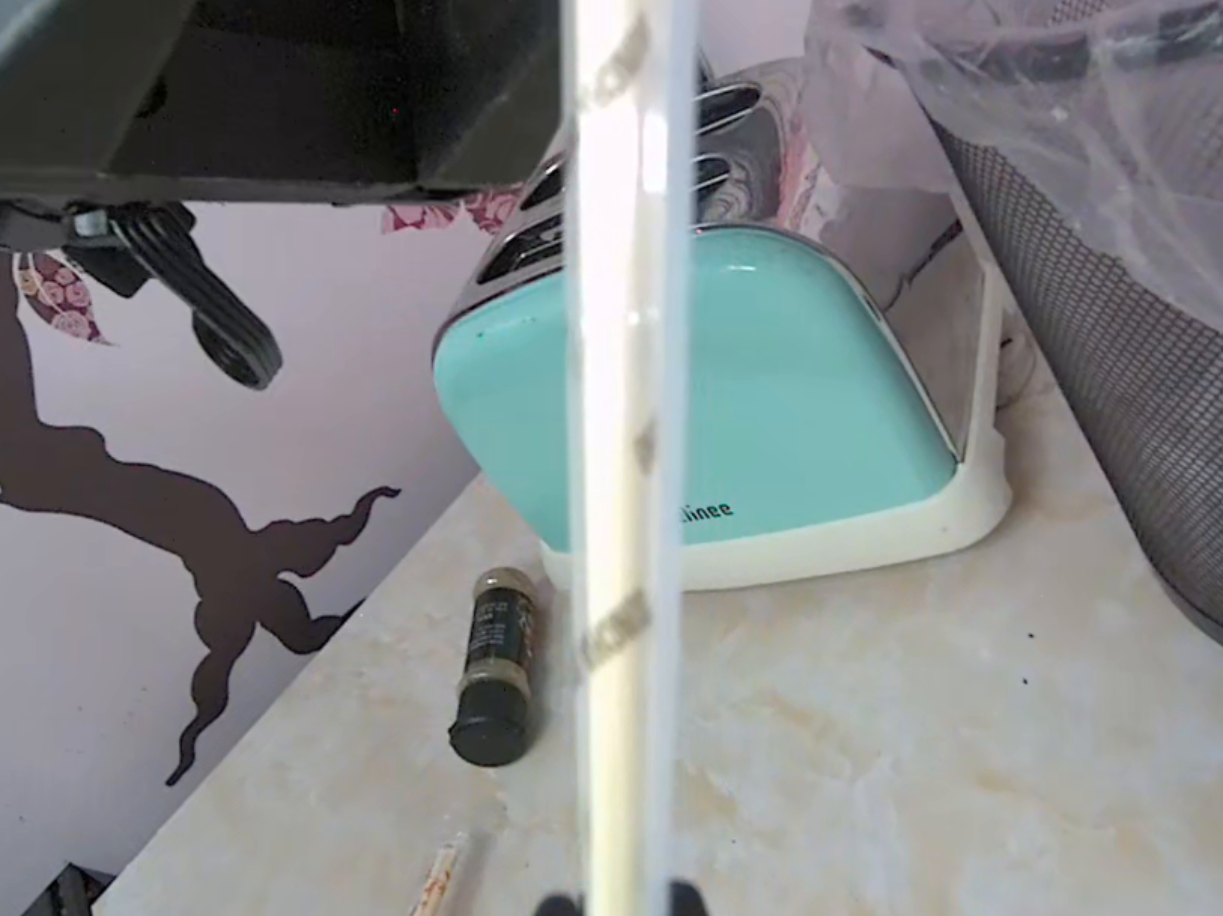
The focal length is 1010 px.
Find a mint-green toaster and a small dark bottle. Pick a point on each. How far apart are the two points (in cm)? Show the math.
Mint-green toaster: pixel (814, 429), depth ≈ 45.8 cm
Small dark bottle: pixel (498, 662), depth ≈ 56.7 cm
Difference in the image plane ≈ 20.2 cm
Depth difference = 56.7 − 45.8 = 10.9 cm
Total distance = √(difference in the image plane² + depth difference²) = √(20.2² + 10.9²) = 23.0 cm
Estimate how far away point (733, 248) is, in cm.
41.9
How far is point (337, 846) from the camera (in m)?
0.585
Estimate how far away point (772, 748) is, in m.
0.473
